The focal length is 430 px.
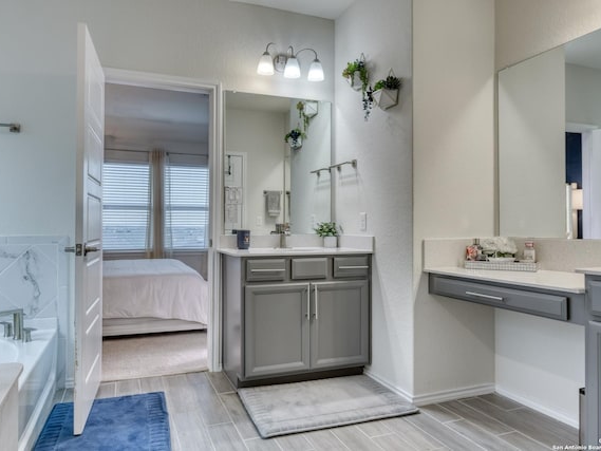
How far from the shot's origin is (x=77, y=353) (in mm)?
2214

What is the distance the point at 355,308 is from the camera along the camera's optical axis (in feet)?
9.94

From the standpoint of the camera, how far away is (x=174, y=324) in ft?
14.4

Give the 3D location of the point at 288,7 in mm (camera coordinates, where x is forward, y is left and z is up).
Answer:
(3425, 91, 1723)

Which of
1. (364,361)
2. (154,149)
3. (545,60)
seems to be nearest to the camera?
(545,60)

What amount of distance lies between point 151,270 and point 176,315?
65 cm

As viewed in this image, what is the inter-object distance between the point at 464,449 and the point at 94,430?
1.86 metres

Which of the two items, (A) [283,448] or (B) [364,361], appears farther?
(B) [364,361]

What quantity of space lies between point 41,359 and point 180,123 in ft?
15.3

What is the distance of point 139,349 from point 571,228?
343cm

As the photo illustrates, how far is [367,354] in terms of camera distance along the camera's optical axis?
3.04m

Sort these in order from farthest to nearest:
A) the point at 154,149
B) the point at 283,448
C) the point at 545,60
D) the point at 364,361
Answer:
the point at 154,149 > the point at 364,361 > the point at 545,60 > the point at 283,448

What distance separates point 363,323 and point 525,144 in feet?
5.14

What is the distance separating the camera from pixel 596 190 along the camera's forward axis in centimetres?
223

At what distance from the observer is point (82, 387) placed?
223 centimetres

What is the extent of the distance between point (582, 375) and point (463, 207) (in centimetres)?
111

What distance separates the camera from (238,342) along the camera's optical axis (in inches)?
111

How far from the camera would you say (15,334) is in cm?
255

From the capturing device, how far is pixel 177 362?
3.44m

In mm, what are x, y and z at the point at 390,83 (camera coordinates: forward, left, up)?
(2726, -568, 894)

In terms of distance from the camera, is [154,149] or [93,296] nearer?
[93,296]

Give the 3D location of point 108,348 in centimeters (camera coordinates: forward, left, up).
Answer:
(387, 171, -109)

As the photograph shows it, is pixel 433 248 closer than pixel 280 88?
Yes
